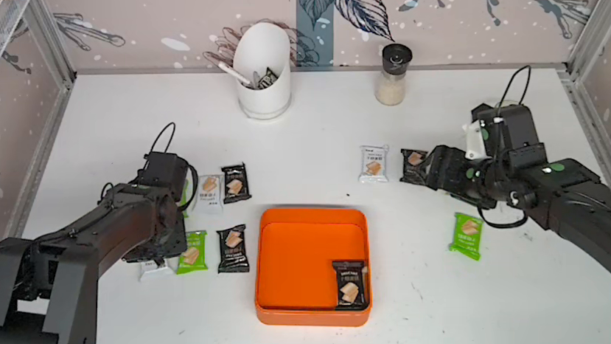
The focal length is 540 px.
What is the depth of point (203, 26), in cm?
119.3
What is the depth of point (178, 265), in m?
0.921
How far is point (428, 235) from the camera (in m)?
0.955
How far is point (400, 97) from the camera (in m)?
1.156
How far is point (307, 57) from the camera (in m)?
1.260
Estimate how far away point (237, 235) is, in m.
0.949
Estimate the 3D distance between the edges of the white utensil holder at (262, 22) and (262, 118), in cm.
19.6
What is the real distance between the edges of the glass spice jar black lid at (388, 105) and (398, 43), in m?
0.135
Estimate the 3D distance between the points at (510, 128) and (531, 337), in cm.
41.3
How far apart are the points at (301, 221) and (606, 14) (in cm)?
78.3
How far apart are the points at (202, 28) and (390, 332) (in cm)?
73.5
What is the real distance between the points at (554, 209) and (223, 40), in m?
0.819
